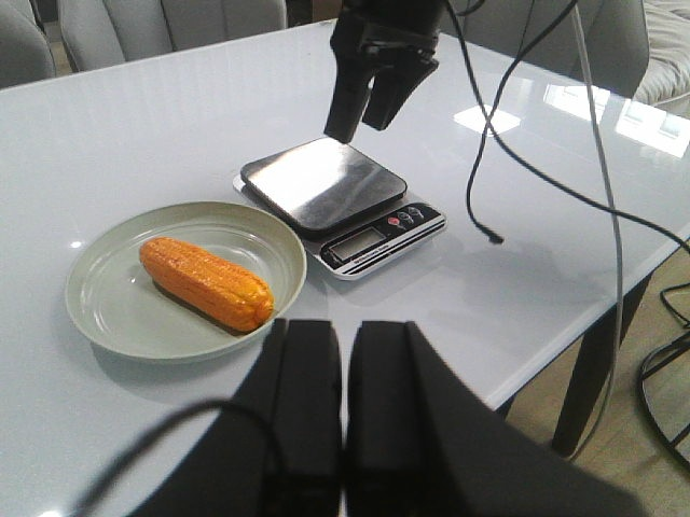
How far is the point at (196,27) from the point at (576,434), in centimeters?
123.5 cm
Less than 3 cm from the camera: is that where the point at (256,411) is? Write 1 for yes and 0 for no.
0
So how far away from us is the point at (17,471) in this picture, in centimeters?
About 34.1 cm from the camera.
